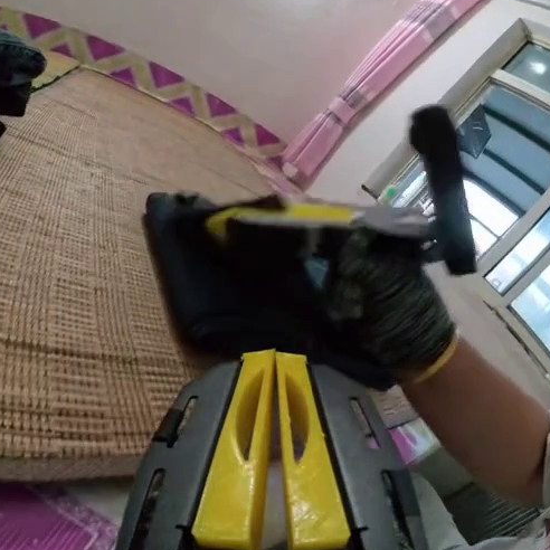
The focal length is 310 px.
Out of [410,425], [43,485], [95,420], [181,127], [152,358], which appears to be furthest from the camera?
[181,127]

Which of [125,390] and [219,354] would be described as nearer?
[125,390]

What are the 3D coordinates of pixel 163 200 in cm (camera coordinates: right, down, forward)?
(-15.1, -10.6, 42.0)

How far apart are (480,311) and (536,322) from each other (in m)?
0.32

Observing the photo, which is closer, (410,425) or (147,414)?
(147,414)

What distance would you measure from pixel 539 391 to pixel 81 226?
1.67m

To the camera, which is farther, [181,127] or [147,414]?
[181,127]

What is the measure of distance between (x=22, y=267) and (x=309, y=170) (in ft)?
7.30

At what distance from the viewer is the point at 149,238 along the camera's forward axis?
1.299 feet

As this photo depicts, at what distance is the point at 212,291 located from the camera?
0.999ft

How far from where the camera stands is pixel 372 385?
1.443 ft

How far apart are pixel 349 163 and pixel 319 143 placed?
26.8 cm

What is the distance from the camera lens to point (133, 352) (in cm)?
23.2

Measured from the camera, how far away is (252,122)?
2227mm

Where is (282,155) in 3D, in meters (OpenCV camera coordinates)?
(0.052, -0.950, 2.456)

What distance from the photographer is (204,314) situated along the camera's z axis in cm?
27.6

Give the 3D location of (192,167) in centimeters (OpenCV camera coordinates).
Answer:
(-22.2, -30.2, 84.2)

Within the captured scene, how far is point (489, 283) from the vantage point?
1.44m

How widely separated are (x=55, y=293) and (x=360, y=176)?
6.724ft

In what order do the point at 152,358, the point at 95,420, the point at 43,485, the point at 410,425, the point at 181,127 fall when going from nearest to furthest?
the point at 43,485, the point at 95,420, the point at 152,358, the point at 410,425, the point at 181,127

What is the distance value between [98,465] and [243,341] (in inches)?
6.55

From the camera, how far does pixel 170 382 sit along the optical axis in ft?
0.76

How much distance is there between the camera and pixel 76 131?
550 mm
